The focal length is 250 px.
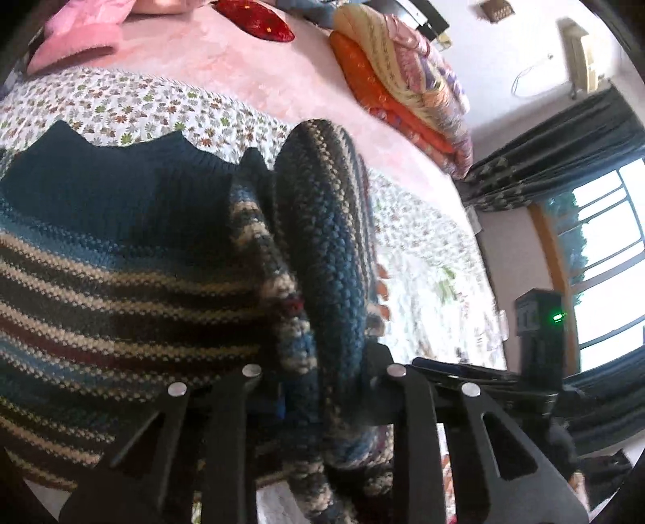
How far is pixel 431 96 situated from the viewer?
44.6cm

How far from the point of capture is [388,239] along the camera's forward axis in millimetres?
333

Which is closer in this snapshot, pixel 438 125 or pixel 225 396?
pixel 225 396

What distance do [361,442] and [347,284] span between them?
0.196 ft

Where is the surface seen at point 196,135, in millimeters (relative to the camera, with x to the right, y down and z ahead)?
(-121, -125, 190)

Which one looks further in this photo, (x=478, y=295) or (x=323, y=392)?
(x=478, y=295)

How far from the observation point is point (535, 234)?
174.0cm

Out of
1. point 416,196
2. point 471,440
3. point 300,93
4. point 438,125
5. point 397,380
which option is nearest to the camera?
point 471,440

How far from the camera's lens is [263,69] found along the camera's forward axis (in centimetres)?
31.7

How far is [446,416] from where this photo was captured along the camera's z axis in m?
0.061

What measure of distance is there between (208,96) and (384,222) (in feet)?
0.954

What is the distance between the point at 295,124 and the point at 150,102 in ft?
0.650

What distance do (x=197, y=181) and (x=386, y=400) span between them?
0.183 metres

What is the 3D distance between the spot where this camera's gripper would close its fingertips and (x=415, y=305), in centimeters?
21.5

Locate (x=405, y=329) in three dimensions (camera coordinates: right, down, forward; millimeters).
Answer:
(97, 76, 277)

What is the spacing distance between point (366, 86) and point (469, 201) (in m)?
2.251

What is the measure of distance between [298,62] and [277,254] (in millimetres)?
553

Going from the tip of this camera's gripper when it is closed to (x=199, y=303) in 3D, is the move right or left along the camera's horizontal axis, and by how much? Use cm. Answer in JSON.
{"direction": "left", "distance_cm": 7.2}

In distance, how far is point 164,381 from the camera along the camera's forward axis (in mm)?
100

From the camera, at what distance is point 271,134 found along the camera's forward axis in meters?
0.263

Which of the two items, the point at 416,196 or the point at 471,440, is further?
the point at 416,196

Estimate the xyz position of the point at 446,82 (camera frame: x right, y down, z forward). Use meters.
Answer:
(0.297, -0.445, 0.422)

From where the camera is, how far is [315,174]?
0.099 m

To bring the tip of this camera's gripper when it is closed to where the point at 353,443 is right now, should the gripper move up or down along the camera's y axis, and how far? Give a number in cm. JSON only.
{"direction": "down", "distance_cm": 2.9}

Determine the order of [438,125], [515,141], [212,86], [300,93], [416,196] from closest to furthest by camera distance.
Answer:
[212,86] → [300,93] → [416,196] → [438,125] → [515,141]

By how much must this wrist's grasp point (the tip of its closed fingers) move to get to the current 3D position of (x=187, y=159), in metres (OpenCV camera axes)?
(-0.110, -0.121, 0.035)

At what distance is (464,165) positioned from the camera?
721 millimetres
